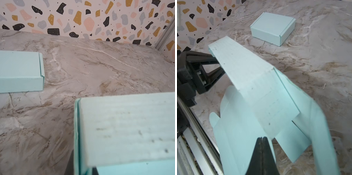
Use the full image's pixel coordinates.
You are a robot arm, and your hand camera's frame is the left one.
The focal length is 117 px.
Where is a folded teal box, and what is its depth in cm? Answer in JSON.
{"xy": [2, 73], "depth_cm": 25.5}
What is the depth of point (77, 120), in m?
0.069
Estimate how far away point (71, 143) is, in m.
0.230
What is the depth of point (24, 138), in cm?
21.7
